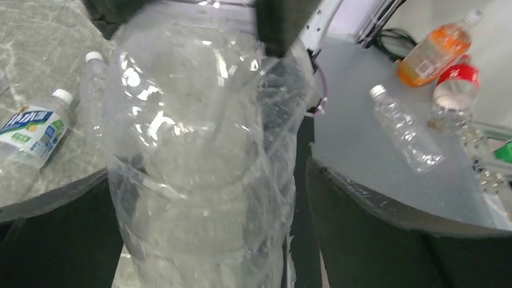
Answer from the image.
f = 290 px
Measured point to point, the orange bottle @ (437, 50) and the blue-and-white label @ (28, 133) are 0.831 metres apart.
